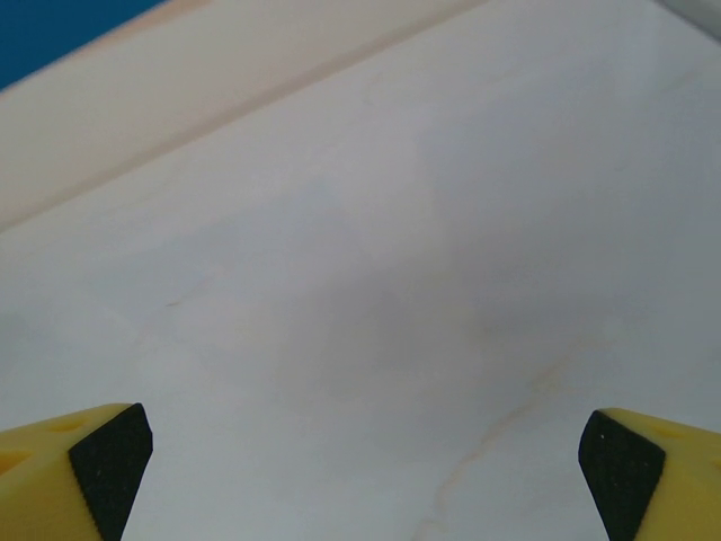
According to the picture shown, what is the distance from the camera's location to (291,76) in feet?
1.545

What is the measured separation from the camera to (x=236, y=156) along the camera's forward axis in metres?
0.450

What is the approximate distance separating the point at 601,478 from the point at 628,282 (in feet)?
0.594

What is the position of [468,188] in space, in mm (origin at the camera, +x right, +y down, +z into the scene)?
(78, -58, 314)

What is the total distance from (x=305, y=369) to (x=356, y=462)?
68 mm

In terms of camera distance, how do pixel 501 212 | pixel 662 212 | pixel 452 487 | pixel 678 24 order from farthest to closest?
1. pixel 678 24
2. pixel 501 212
3. pixel 662 212
4. pixel 452 487

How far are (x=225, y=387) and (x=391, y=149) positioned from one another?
0.739 feet

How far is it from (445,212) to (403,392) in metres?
0.130

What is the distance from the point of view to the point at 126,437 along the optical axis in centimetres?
8.7

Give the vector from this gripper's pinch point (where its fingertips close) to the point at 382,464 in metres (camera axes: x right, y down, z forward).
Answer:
(0.011, 0.069, 0.138)

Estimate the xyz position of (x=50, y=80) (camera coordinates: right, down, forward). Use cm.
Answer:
(-30.7, -18.9, 43.6)

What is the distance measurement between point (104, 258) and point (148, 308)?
0.110m

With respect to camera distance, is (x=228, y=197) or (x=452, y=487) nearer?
(x=452, y=487)

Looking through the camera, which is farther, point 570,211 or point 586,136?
point 586,136

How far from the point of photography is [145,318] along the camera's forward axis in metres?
0.365

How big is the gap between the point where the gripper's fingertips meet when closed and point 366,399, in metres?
0.167

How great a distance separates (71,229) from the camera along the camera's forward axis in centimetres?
49.4

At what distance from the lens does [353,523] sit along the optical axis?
0.221 meters

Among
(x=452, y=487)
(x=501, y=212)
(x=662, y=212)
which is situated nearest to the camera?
(x=452, y=487)

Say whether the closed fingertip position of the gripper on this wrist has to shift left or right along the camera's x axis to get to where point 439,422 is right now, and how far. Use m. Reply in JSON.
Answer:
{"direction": "right", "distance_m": 0.042}

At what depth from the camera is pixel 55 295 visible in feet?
1.418

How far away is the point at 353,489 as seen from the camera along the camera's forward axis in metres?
0.230

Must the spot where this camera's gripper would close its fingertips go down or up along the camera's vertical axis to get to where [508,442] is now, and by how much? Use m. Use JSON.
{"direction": "down", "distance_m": 0.051}

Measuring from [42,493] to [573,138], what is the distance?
0.334 m

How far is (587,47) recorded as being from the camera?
1.147 feet

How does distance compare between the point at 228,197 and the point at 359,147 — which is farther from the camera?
the point at 228,197

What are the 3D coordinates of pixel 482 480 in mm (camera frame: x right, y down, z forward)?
(60, 101, 211)
